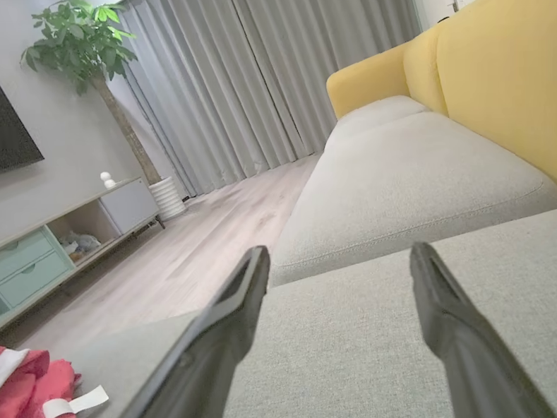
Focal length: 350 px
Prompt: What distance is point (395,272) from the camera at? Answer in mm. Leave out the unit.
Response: 394

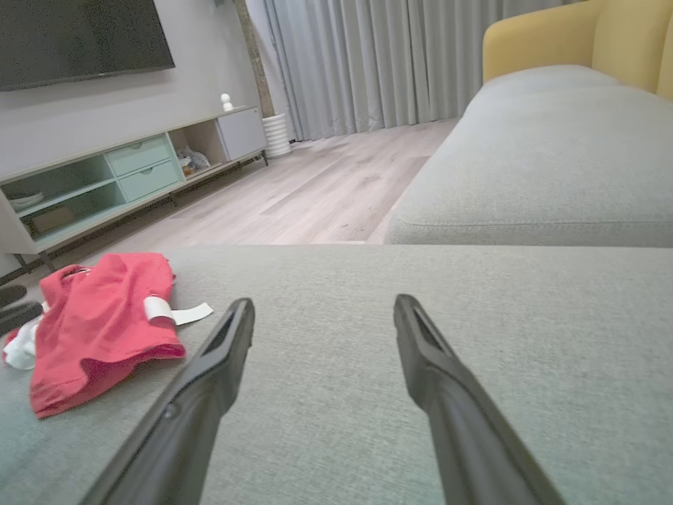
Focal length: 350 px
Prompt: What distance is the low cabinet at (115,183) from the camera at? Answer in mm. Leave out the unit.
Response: 1938

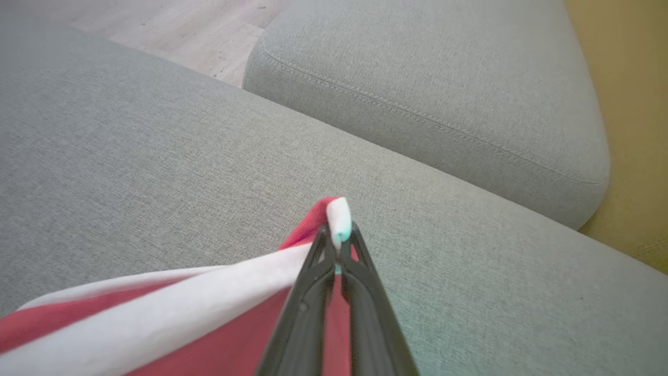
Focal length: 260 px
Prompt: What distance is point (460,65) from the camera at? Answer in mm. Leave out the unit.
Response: 352

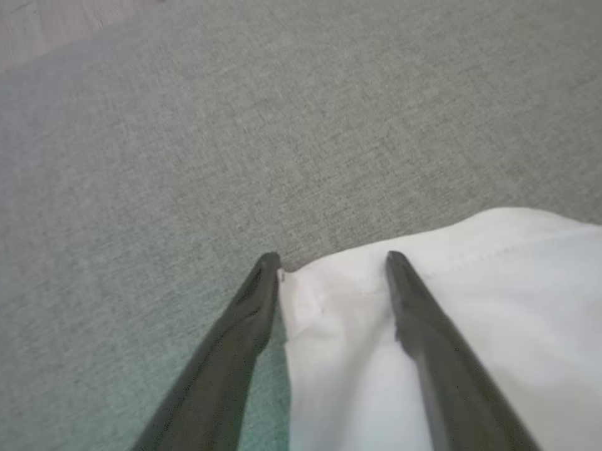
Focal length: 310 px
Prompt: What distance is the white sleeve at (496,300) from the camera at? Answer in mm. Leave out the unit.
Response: 88

